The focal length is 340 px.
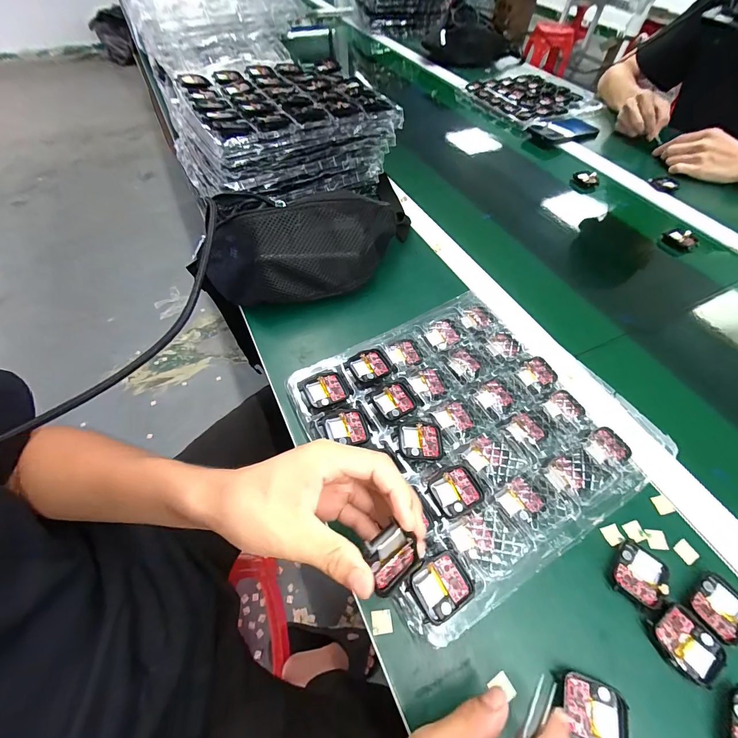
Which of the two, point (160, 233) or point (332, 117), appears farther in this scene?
point (160, 233)

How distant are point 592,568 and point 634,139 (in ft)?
2.975

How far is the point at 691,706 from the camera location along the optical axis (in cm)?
24.3

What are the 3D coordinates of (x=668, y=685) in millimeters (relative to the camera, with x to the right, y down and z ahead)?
(219, 232, 250)

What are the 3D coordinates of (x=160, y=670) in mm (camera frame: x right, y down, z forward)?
(-187, 270, 305)

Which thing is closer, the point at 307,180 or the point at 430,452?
the point at 430,452

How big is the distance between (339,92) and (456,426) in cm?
55.4

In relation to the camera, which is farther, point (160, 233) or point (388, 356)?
point (160, 233)

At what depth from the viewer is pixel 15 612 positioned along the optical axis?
233 mm

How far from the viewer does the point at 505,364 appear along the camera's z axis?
39.2 centimetres

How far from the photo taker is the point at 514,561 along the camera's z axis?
27.8 cm

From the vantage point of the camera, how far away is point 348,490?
254 millimetres

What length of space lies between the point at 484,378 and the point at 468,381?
1.9 centimetres

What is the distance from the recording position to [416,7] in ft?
3.656

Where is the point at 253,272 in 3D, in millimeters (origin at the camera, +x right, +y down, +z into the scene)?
(-138, -115, 406)

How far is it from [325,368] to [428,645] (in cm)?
26.4

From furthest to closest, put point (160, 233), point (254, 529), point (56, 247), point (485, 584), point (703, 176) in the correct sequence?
point (160, 233) → point (56, 247) → point (703, 176) → point (485, 584) → point (254, 529)

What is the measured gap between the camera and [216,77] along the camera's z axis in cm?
53.7

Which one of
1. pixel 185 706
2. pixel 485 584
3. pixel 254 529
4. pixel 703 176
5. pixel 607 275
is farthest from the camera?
pixel 607 275

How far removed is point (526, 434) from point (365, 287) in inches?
10.26

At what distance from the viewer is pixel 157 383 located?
117.7 cm

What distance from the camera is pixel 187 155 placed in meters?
0.581

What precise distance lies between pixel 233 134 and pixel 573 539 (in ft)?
1.899
